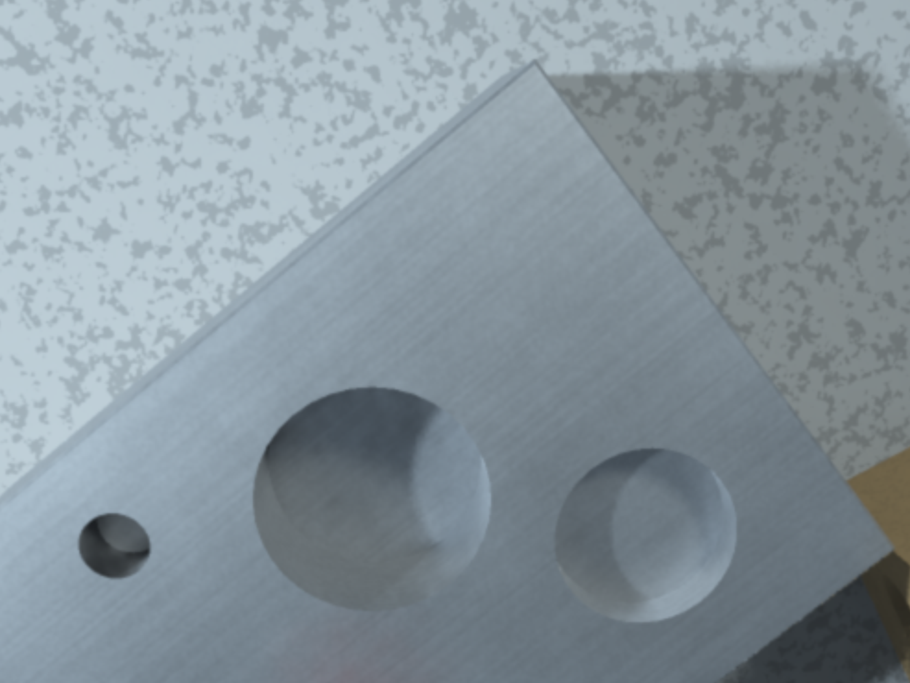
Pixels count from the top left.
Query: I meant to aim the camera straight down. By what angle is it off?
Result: 11°
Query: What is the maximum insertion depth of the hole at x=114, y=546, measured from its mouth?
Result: 1 centimetre
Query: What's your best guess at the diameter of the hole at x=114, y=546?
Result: 1 centimetre
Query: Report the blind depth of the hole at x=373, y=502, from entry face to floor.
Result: 2 centimetres
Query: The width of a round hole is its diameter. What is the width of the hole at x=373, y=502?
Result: 3 centimetres
